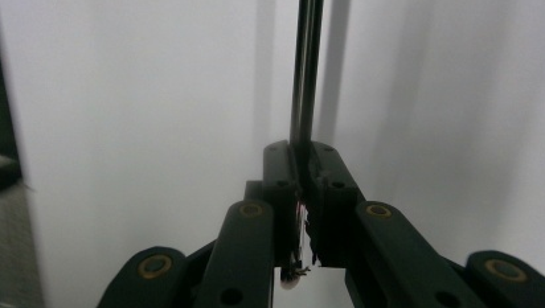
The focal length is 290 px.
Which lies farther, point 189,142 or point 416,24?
point 189,142

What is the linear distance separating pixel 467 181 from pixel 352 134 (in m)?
0.061

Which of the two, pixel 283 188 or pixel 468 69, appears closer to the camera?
pixel 283 188

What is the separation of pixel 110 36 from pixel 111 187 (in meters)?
0.078

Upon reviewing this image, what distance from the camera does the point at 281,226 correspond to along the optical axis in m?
0.078

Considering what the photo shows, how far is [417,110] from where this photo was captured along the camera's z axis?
0.132 meters

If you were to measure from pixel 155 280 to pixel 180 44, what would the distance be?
11.3 centimetres

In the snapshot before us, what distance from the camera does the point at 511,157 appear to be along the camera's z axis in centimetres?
13.4

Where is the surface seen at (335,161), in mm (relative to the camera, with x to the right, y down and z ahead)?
(19, 2, 89)

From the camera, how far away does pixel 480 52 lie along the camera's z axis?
4.87 inches

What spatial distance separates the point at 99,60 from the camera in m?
0.139

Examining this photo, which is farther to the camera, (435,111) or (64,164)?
(64,164)

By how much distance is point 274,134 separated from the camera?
141 mm

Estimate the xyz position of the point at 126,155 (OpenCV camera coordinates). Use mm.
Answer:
(-77, 1, 151)

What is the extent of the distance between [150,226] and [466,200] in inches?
6.55

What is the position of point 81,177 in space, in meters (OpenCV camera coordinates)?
(-0.106, 0.013, 0.157)

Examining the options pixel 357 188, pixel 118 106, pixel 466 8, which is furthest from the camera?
pixel 118 106

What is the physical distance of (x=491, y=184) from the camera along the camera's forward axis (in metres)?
0.138

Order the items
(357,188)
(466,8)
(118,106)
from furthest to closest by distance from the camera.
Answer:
(118,106)
(466,8)
(357,188)

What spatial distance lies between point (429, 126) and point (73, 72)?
0.175 meters

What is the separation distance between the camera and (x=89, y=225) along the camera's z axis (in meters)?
0.164

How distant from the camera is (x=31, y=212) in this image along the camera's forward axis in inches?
6.52

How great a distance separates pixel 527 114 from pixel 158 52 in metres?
0.171
